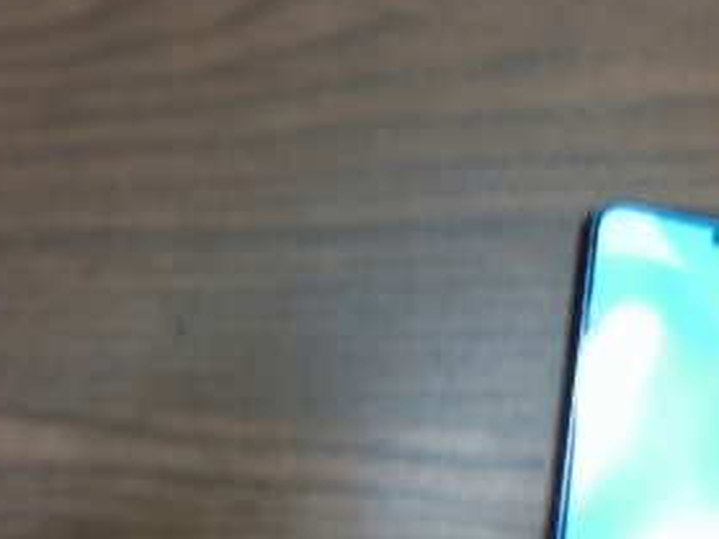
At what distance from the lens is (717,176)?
9.47 inches

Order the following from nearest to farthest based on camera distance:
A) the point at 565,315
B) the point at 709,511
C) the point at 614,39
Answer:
the point at 709,511, the point at 565,315, the point at 614,39

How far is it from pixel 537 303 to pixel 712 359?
5.1 centimetres

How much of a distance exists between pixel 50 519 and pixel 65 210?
75 millimetres

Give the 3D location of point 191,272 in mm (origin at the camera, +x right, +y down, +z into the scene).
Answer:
(-41, 1, 226)

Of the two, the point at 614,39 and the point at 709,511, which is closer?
the point at 709,511

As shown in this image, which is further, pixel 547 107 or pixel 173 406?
pixel 547 107

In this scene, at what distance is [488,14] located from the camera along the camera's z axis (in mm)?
251

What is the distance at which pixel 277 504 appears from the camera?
0.21 meters

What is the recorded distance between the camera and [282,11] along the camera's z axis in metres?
0.25

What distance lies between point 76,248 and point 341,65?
0.08 m

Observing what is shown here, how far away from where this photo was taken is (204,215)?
23.1cm

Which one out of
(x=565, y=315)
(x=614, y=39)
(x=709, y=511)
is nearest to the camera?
(x=709, y=511)

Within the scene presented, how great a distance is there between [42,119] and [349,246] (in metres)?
0.08

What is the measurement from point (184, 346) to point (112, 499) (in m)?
0.04

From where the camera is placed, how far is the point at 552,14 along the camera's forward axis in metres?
0.25

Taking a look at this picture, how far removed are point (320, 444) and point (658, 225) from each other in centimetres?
10.9

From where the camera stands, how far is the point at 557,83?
0.808 feet

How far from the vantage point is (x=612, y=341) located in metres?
0.22

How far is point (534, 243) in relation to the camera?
232 millimetres

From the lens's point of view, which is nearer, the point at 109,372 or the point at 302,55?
the point at 109,372

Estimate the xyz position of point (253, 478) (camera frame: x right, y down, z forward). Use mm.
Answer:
(-25, 51, 212)

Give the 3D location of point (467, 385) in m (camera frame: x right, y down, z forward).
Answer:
(0.029, 0.031, 0.220)
